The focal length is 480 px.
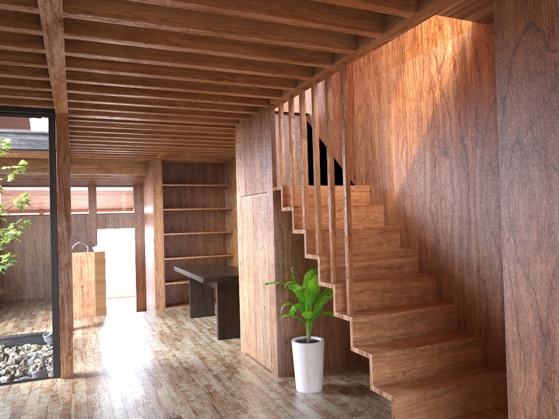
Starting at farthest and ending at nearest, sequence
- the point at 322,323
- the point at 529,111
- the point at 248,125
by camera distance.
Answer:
the point at 248,125, the point at 322,323, the point at 529,111

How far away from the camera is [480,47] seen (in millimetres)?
3049

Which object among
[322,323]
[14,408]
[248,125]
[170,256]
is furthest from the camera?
[170,256]

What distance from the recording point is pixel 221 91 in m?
3.67

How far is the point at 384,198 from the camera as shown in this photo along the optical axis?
403 centimetres

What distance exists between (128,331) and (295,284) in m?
3.27

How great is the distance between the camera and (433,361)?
9.61ft

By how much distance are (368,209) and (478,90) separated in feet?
4.23

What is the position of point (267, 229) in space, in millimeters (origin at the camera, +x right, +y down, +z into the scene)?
(-176, 154, 4205)

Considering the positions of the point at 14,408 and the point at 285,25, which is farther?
the point at 14,408

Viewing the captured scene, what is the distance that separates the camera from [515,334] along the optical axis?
1.85m

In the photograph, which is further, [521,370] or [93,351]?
[93,351]

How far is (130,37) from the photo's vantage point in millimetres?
2603

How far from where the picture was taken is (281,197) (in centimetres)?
391

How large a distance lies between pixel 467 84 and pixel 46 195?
822 cm

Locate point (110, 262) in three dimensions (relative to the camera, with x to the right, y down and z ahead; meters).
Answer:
(-4.21, 1.20, 11.52)

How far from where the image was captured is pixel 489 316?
3.03 meters

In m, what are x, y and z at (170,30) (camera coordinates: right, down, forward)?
(-0.60, -0.93, 2.47)

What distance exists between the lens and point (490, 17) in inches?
115

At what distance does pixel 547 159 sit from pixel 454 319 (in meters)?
1.81

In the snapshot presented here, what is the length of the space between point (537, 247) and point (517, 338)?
36 cm

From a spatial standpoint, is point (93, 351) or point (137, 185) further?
point (137, 185)

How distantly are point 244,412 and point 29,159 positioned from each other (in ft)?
18.3
